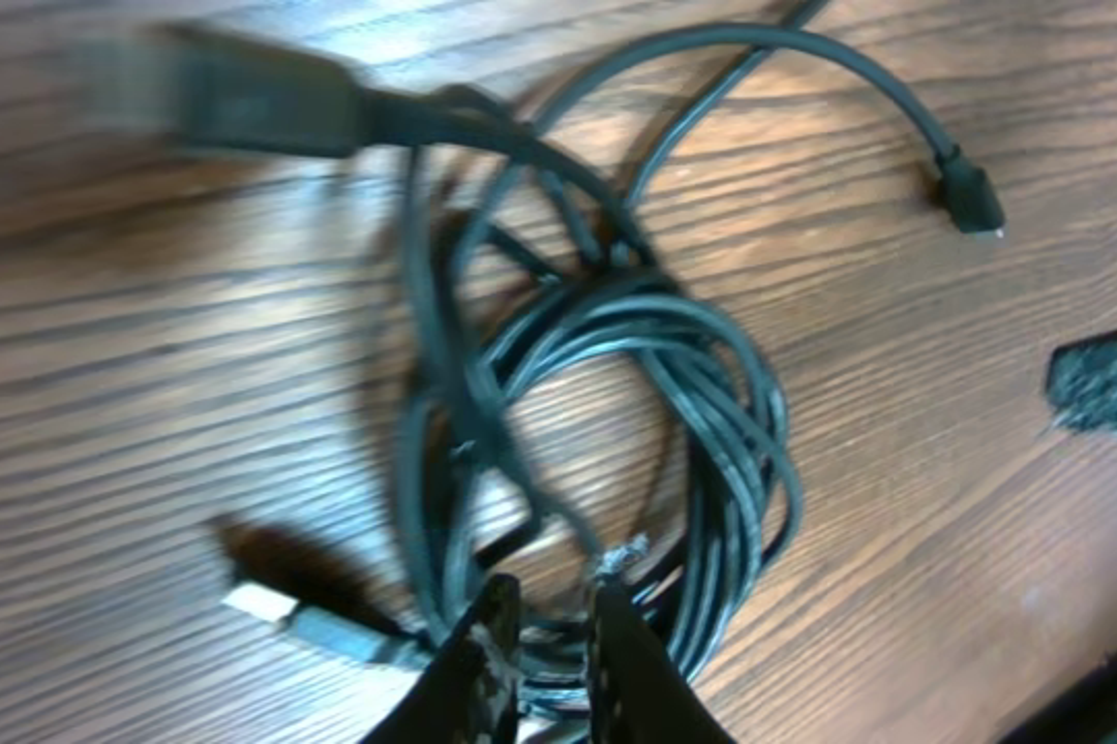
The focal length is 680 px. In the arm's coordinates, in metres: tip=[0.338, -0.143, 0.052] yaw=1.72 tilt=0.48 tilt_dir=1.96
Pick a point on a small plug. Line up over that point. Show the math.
Small plug: at (969, 197)
Spot straight below the gripper: (442, 452)
Gap right in the picture ≈ 0.157 m
Gap up in the picture ≈ 0.047 m
Picture right, in the arm's axes = (cos(yaw), sin(yaw)) = (cos(1.72), sin(1.72)) = (-0.149, 0.989)
Picture up, in the arm's axes = (-sin(yaw), cos(yaw)) = (-0.989, -0.149)
Move = gap right * picture right + gap up * picture up = 0.157 * (-0.149, 0.989) + 0.047 * (-0.989, -0.149) = (-0.070, 0.148) m
New position = tip + move = (0.338, -0.143) + (-0.070, 0.148) = (0.268, 0.005) m
Length of the move = sqrt((-0.070)^2 + 0.148^2) = 0.164 m
Already lined up (within 0.02 m)? 0.164 >= 0.02, so no
